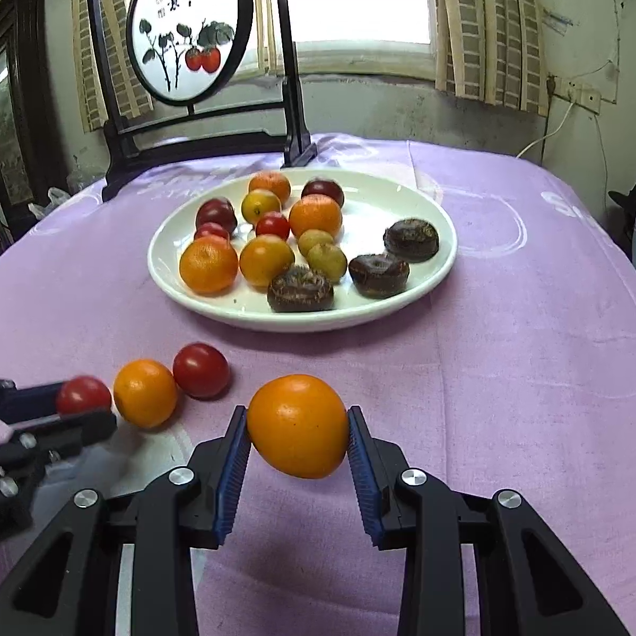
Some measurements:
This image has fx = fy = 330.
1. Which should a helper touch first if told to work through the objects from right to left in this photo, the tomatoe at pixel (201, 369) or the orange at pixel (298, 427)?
the orange
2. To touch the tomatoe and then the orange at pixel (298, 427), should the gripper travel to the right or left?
right
